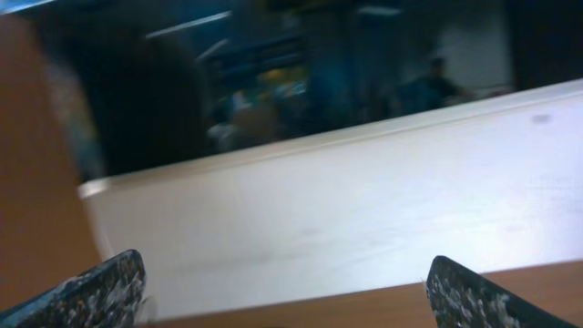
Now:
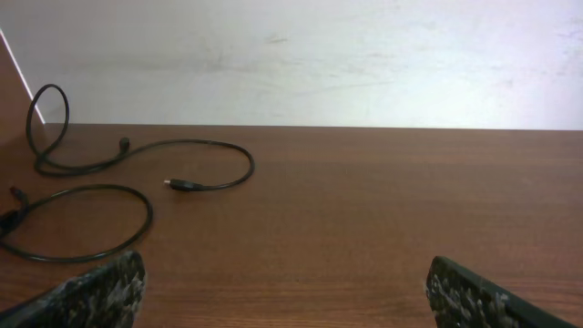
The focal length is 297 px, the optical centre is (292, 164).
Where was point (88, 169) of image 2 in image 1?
out of view
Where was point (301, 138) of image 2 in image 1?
[345, 308]
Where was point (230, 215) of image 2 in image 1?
out of view
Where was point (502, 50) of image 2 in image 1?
[493, 206]
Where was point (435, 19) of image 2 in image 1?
[429, 196]
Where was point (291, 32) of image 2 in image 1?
[320, 224]
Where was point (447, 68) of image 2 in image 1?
[453, 227]
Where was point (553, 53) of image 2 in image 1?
[537, 200]
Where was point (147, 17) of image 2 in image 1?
[212, 233]
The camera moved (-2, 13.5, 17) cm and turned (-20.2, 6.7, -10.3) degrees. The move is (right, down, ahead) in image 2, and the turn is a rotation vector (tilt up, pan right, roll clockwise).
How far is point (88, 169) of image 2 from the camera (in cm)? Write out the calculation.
In image 1: out of view, so can't triangulate
Estimated depth ≈ 46.3 cm
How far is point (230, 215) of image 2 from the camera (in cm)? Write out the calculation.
In image 1: out of view, so can't triangulate
Estimated depth ≈ 37.6 cm
